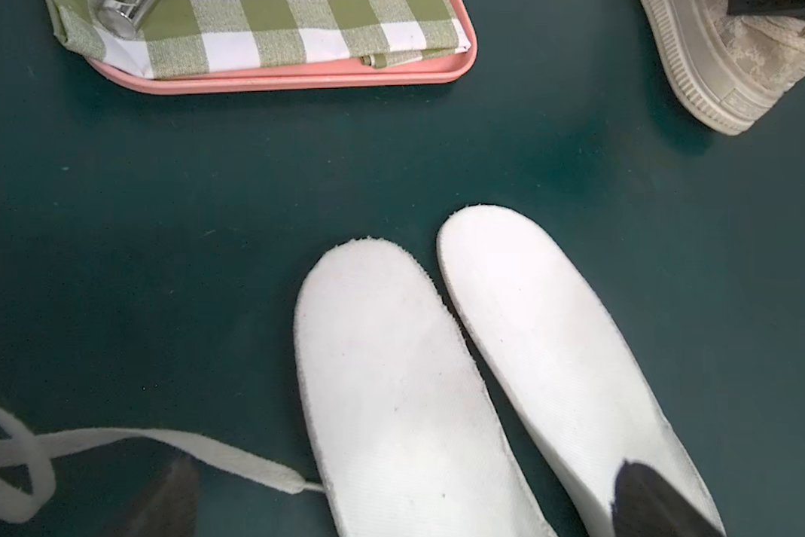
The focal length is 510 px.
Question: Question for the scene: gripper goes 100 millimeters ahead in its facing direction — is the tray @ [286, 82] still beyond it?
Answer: yes

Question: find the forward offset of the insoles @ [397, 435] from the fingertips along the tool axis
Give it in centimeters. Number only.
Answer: 7.7

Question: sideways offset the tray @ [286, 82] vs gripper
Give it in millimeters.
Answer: 61 left

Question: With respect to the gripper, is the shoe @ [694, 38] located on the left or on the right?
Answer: right

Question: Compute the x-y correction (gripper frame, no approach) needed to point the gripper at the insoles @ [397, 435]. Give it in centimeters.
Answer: 0.5 left, then 7.2 down

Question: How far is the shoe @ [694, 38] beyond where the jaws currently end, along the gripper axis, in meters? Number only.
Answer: 0.352

